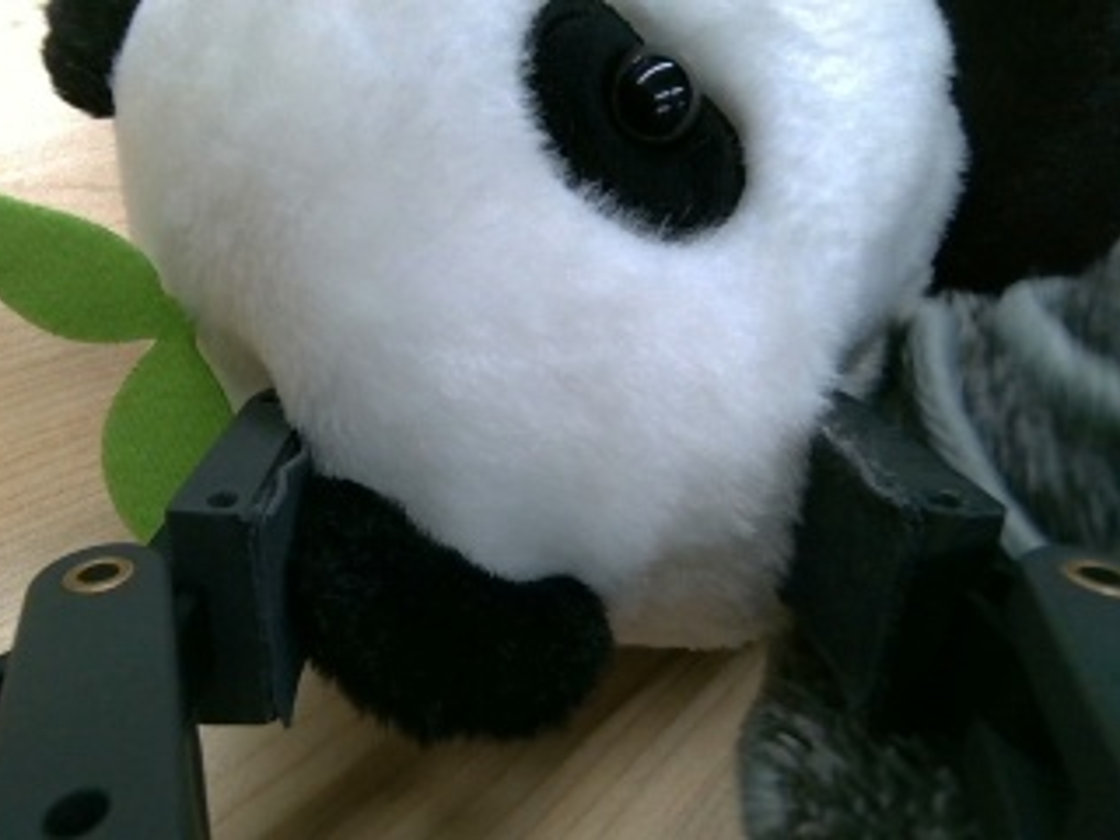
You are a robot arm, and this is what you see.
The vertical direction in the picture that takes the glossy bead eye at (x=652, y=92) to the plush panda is down.
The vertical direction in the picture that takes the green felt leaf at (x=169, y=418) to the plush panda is up.
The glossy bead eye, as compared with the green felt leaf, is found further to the right in the image.
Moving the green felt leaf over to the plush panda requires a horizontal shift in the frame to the right.
